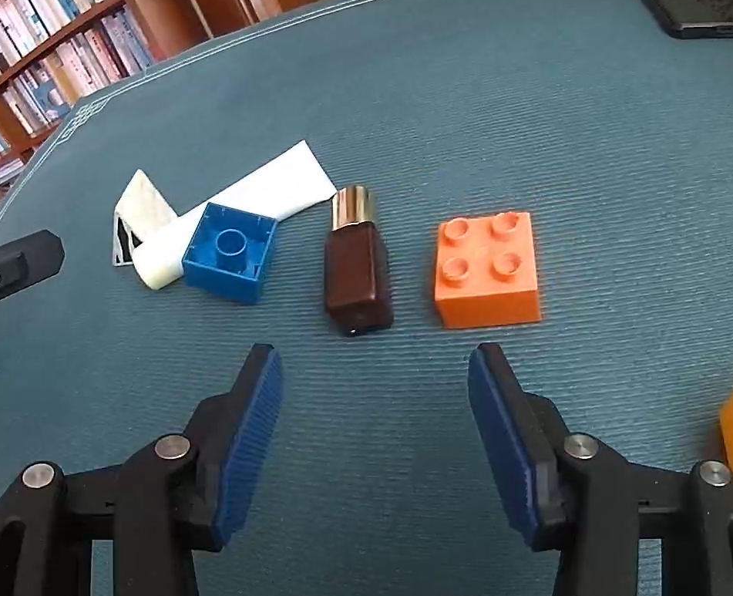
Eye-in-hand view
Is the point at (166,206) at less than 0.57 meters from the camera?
Yes.
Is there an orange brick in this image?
Yes.
